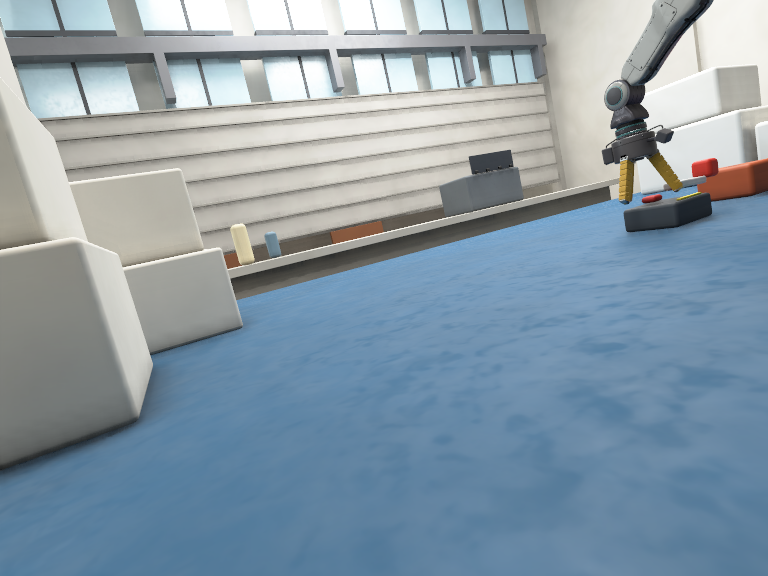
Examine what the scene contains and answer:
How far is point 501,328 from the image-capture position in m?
0.476

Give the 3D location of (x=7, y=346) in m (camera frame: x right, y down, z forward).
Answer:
(-0.349, 0.054, 0.389)

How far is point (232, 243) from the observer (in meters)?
2.920

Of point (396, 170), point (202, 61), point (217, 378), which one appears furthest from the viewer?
point (396, 170)

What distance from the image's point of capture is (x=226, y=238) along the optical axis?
2.902 meters

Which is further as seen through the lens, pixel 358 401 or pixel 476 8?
pixel 476 8

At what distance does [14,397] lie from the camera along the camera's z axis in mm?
392

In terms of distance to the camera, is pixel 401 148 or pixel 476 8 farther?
pixel 476 8

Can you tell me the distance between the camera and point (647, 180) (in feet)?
7.413

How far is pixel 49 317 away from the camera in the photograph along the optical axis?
402 mm

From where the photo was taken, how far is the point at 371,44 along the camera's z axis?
130.16 inches

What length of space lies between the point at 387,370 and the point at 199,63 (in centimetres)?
317.4

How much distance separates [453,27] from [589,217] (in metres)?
2.929

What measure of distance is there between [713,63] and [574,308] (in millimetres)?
3940

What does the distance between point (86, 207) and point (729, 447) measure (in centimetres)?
98.5

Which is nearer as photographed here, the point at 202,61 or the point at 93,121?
the point at 93,121

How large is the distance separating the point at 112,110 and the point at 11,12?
679 millimetres

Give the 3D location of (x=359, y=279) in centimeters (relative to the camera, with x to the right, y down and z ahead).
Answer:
(-7.9, -2.7, 135.4)

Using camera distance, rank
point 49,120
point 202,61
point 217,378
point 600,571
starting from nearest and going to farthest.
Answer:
point 600,571
point 217,378
point 49,120
point 202,61

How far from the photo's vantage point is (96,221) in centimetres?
81.6

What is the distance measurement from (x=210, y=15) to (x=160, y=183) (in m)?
2.711

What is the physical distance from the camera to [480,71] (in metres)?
4.118

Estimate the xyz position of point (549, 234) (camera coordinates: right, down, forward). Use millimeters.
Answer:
(547, -177, 1385)
